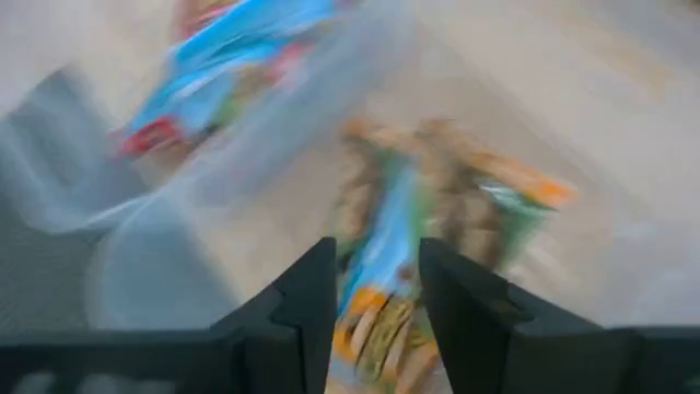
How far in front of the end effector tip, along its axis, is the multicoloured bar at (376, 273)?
1.6 inches
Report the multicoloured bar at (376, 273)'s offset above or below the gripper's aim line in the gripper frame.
1.3 inches down
